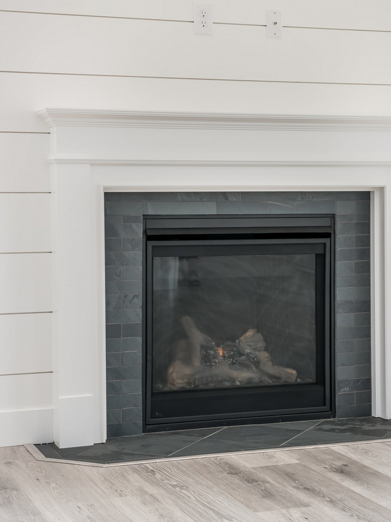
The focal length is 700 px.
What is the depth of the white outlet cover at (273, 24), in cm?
293.2
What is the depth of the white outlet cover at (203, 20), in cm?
285.5
